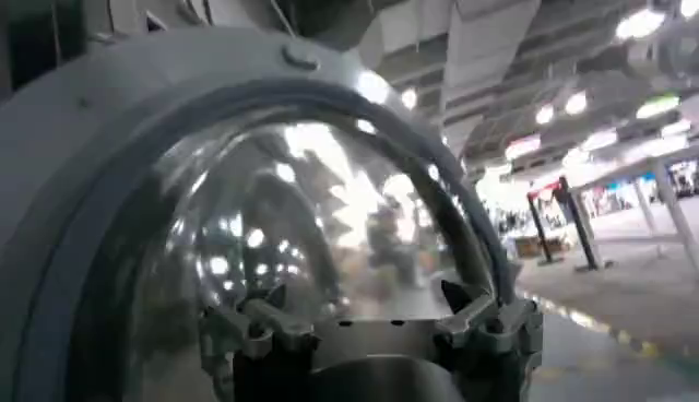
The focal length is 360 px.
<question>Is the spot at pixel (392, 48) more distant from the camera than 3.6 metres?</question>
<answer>Yes.</answer>
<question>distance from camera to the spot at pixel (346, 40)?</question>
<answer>Roughly 4.98 metres.</answer>
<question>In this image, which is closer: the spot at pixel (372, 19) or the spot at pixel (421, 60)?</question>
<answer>The spot at pixel (372, 19).</answer>
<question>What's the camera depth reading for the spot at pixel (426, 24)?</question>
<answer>5.25 metres or so.</answer>
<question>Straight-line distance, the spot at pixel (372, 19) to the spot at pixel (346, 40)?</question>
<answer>Around 0.45 metres.</answer>
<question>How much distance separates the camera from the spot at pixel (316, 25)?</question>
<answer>The camera is 5.10 metres from the spot at pixel (316, 25).</answer>
